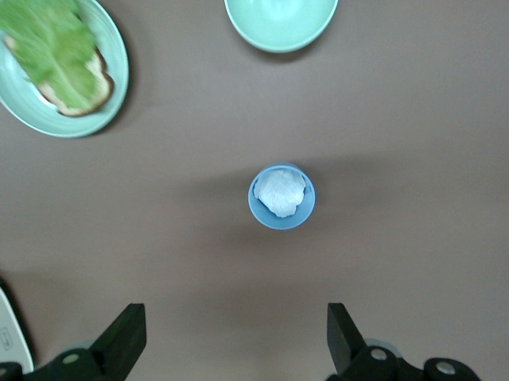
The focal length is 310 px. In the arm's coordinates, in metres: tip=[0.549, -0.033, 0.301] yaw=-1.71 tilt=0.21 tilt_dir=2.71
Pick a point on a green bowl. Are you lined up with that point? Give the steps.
Green bowl: pixel (274, 25)
Where the gripper would land: (260, 185)
Error right in the image ≈ 0.018 m
Error up in the image ≈ 0.203 m
Image right, in the arm's axes = (cos(yaw), sin(yaw)) = (cos(-1.71), sin(-1.71)) = (-0.139, -0.990)
Image up, in the arm's axes = (-sin(yaw), cos(yaw)) = (0.990, -0.139)
Move = error right × image right + error up × image up = 0.018 × (-0.139, -0.990) + 0.203 × (0.990, -0.139) = (0.198, -0.046) m
Goal = tip + move = (0.549, -0.033) + (0.198, -0.046) = (0.747, -0.079) m
Distance to move = √(0.198² + (-0.046)²) = 0.203 m
Lined up (within 0.02 m)? 0.203 ≥ 0.02, so no
